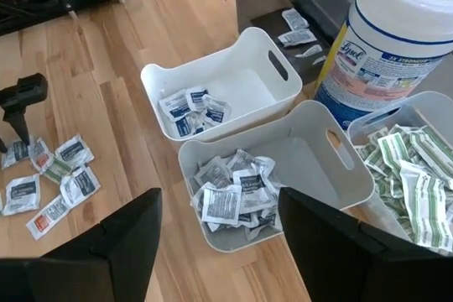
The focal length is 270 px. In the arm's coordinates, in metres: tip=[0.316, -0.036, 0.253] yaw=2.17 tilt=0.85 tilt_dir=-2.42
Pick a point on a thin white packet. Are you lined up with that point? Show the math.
Thin white packet: pixel (23, 189)
Going straight down, the gripper lands at: (233, 262)
Gap right in the image ≈ -0.308 m
Gap up in the image ≈ 0.100 m
Image right, in the arm's axes = (cos(yaw), sin(yaw)) = (cos(2.17), sin(2.17)) = (-0.564, 0.826)
Image up, in the arm's axes = (-sin(yaw), cos(yaw)) = (-0.826, -0.564)
Move = gap right × image right + gap up × image up = -0.308 × (-0.564, 0.826) + 0.100 × (-0.826, -0.564) = (0.091, -0.311) m
Goal = tip + move = (0.316, -0.036) + (0.091, -0.311) = (0.407, -0.347) m
Distance to move = √(0.091² + (-0.311)²) = 0.324 m
Lined up (within 0.02 m)? 0.324 ≥ 0.02, so no
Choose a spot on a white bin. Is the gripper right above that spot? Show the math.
White bin: pixel (247, 75)
Going straight down, the gripper lands at: (233, 262)
Gap right in the image ≈ 0.038 m
Gap up in the image ≈ 0.294 m
Image right, in the arm's axes = (cos(yaw), sin(yaw)) = (cos(2.17), sin(2.17)) = (-0.564, 0.826)
Image up, in the arm's axes = (-sin(yaw), cos(yaw)) = (-0.826, -0.564)
Move = gap right × image right + gap up × image up = 0.038 × (-0.564, 0.826) + 0.294 × (-0.826, -0.564) = (-0.264, -0.134) m
Goal = tip + move = (0.316, -0.036) + (-0.264, -0.134) = (0.052, -0.170) m
Distance to move = √((-0.264)² + (-0.134)²) = 0.296 m
Lined up (within 0.02 m)? 0.296 ≥ 0.02, so no
